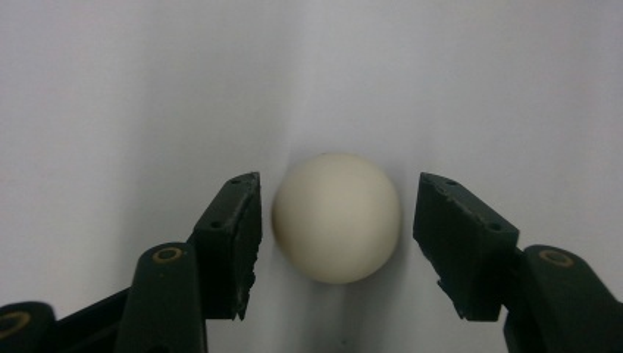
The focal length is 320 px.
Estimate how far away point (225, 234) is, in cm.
6.6
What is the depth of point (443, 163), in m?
0.123
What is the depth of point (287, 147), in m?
0.129
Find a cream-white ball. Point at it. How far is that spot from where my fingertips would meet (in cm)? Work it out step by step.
Where the fingertips would meet: pixel (338, 197), depth ≈ 11.4 cm
Cream-white ball: pixel (335, 219), depth ≈ 8.9 cm
Ahead = object depth - fingertip depth = 8.9 - 11.4 = -2.5 cm
Right of the fingertips ≈ -0.3 cm
Down from the fingertips ≈ 0.5 cm
Distance = √(ahead² + right² + down²) = √((-2.5)² + (-0.3)² + 0.5²) = 2.6 cm
